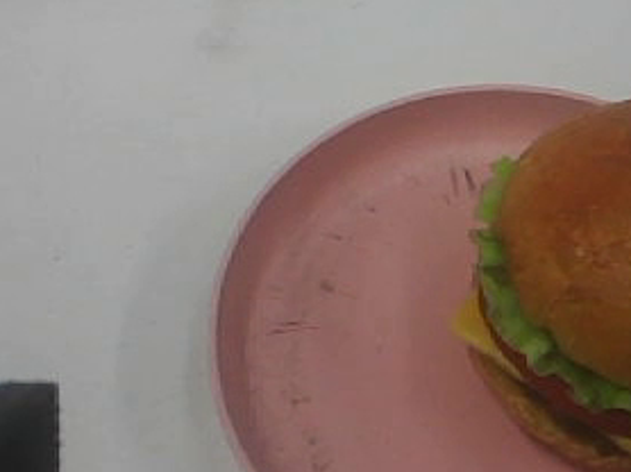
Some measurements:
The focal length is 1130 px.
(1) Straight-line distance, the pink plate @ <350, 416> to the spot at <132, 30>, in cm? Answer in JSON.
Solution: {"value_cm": 21.4}
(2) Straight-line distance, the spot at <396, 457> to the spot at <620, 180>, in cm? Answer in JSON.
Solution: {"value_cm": 11.9}
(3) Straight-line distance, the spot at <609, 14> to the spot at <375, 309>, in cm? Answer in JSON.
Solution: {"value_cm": 19.5}
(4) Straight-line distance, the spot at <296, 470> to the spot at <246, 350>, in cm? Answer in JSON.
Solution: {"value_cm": 4.6}
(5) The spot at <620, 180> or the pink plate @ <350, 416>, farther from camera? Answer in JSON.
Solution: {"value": "pink plate @ <350, 416>"}
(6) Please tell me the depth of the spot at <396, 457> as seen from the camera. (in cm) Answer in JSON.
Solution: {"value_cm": 36.6}
